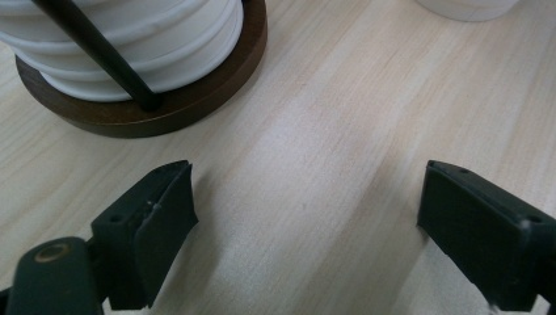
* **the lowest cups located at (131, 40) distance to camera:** 0.084 meters.
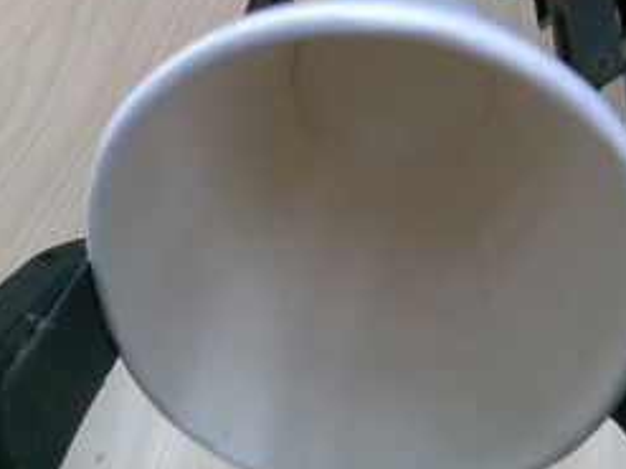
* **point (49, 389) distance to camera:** 0.070 meters.
